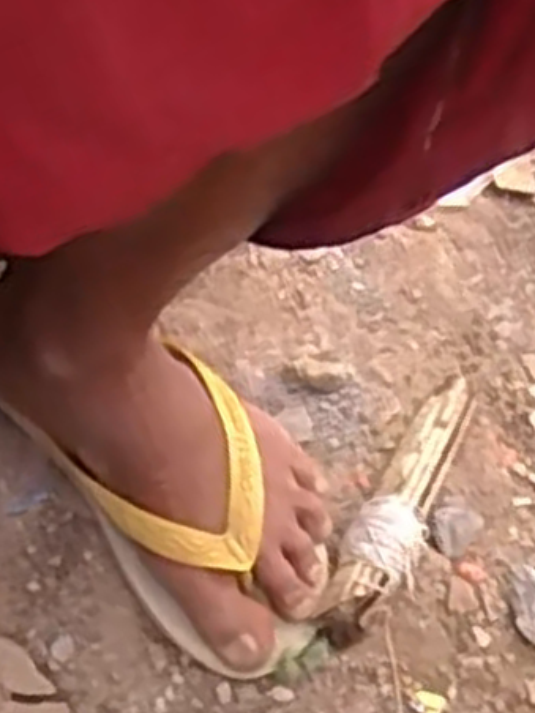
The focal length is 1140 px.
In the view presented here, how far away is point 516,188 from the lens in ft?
2.365

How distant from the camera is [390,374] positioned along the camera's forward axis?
0.642 m

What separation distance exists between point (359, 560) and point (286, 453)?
6.6 cm

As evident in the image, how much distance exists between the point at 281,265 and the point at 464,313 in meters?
0.109

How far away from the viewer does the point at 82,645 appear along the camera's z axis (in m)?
0.551

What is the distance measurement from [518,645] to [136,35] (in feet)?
1.289

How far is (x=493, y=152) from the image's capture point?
0.256 meters

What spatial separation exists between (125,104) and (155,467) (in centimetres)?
26.3

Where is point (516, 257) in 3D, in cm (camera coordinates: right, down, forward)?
(15.2, -6.0, 69.5)

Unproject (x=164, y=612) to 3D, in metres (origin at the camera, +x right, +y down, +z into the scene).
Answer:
(-0.049, 0.122, 0.544)

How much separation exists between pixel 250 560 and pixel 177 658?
0.202 ft

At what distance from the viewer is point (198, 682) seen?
53.9 cm

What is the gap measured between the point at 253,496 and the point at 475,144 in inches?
11.90

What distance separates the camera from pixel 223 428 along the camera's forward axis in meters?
0.552

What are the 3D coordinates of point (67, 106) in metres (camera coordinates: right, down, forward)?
(-0.046, -0.058, 0.285)

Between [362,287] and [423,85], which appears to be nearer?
[423,85]

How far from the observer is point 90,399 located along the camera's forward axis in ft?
1.691

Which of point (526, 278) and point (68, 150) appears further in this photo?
point (526, 278)

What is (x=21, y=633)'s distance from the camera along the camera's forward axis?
0.549 meters

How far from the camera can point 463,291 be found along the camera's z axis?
2.207 feet
